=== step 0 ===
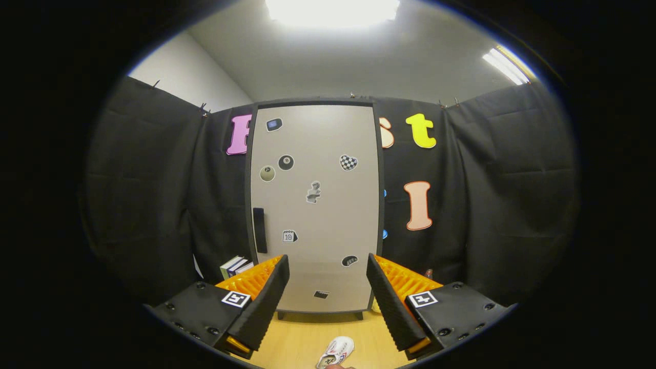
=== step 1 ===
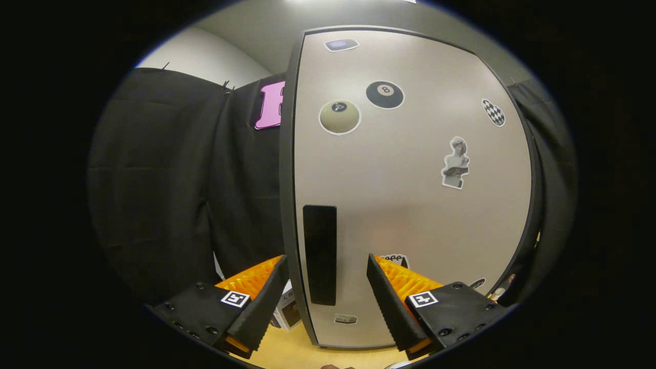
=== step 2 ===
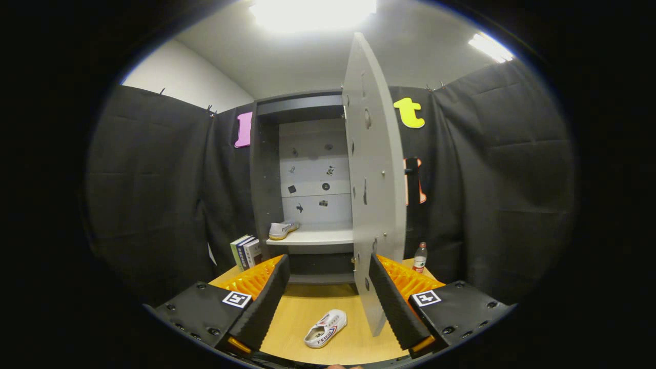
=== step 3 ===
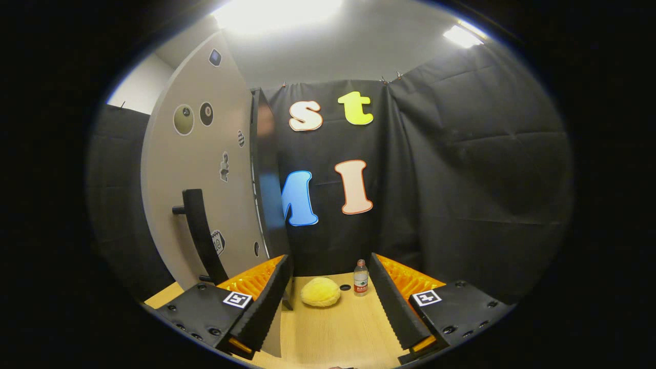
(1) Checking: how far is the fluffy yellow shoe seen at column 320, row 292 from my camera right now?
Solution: Close to 21.8 in.
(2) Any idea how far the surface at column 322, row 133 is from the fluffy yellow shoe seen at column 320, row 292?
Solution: ~34.7 in
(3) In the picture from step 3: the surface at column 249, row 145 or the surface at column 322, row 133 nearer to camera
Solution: That would be the surface at column 249, row 145.
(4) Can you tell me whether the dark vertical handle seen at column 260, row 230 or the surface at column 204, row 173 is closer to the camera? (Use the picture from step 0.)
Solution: The dark vertical handle seen at column 260, row 230, it seems.
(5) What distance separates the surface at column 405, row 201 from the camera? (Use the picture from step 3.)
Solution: 33.3 in.
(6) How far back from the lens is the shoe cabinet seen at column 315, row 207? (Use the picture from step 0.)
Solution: The shoe cabinet seen at column 315, row 207 sits about 16.3 in away.
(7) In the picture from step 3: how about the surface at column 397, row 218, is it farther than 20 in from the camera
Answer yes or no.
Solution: yes
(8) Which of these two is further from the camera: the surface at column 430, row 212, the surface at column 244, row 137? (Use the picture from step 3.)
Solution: The surface at column 430, row 212 is the farther one.
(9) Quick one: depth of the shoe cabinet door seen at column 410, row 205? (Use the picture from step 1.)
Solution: 6.3 in.
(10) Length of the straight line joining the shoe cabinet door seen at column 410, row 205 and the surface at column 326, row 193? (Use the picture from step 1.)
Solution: 3.5 in
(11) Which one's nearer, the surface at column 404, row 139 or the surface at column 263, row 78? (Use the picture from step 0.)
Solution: The surface at column 404, row 139 is closer.
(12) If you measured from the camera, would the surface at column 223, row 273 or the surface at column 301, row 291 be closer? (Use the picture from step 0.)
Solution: The surface at column 301, row 291 is nearer.
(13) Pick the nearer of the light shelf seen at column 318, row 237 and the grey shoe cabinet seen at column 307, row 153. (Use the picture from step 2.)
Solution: The light shelf is in front.
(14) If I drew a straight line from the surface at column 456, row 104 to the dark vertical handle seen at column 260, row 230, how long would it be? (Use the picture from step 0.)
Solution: That's roughly 50.7 in.
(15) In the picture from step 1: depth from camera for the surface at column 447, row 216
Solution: Around 6.1 in.
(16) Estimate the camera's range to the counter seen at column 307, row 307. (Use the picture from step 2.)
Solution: Close to 4.5 in.
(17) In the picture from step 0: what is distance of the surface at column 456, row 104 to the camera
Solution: 28.2 in from the camera.
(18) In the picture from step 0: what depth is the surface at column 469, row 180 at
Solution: It's roughly 27.6 in from the lens.
